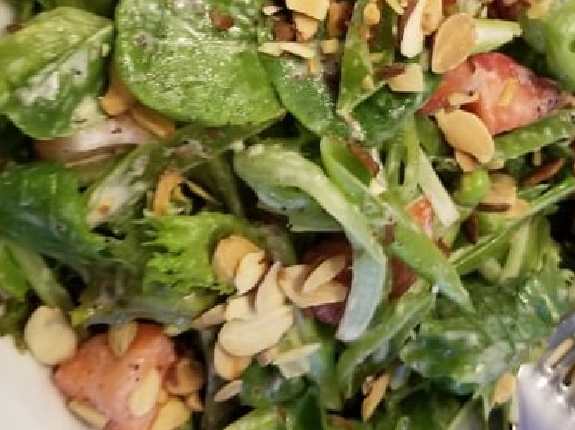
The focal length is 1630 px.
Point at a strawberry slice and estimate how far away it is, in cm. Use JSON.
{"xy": [497, 92], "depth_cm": 38.6}
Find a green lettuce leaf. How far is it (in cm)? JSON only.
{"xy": [21, 80], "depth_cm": 33.5}
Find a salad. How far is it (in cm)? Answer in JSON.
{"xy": [311, 114], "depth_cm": 35.6}
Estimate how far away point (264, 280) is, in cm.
36.0
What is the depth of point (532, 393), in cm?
38.4
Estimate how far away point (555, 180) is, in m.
0.397
